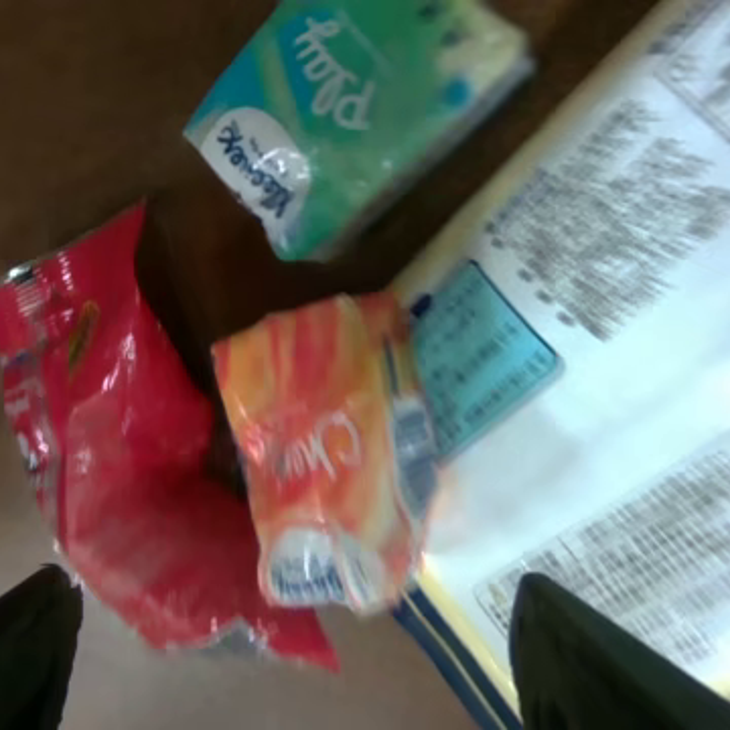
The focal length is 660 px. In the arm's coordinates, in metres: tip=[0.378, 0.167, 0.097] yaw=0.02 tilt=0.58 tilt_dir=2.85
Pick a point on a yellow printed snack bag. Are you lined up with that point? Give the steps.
Yellow printed snack bag: pixel (329, 422)
Spot straight below the gripper: (466, 436)
Error right in the image ≈ -0.024 m
Error up in the image ≈ 0.006 m
Image right, in the arm's axes = (cos(yaw), sin(yaw)) = (cos(0.02), sin(0.02)) = (1.000, 0.020)
Image up, in the arm's axes = (-sin(yaw), cos(yaw)) = (-0.020, 1.000)
Move = error right * image right + error up * image up = -0.024 * (1.000, 0.020) + 0.006 * (-0.020, 1.000) = (-0.024, 0.006) m
Goal = tip + move = (0.378, 0.167) + (-0.024, 0.006) = (0.354, 0.173) m
Distance to move = sqrt((-0.024)^2 + 0.006^2) = 0.025 m
Lined up (within 0.02 m)? 0.025 >= 0.02, so no
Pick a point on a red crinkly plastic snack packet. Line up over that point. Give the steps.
Red crinkly plastic snack packet: pixel (104, 404)
Spot straight below the gripper: (466, 436)
Error right in the image ≈ -0.099 m
Error up in the image ≈ -0.003 m
Image right, in the arm's axes = (cos(yaw), sin(yaw)) = (cos(0.02), sin(0.02)) = (1.000, 0.020)
Image up, in the arm's axes = (-sin(yaw), cos(yaw)) = (-0.020, 1.000)
Move = error right * image right + error up * image up = -0.099 * (1.000, 0.020) + (-0.003) * (-0.020, 1.000) = (-0.099, -0.005) m
Goal = tip + move = (0.378, 0.167) + (-0.099, -0.005) = (0.279, 0.162) m
Distance to move = sqrt((-0.099)^2 + (-0.005)^2) = 0.099 m
Lined up before the move (within 0.02 m)? 0.099 >= 0.02, so no
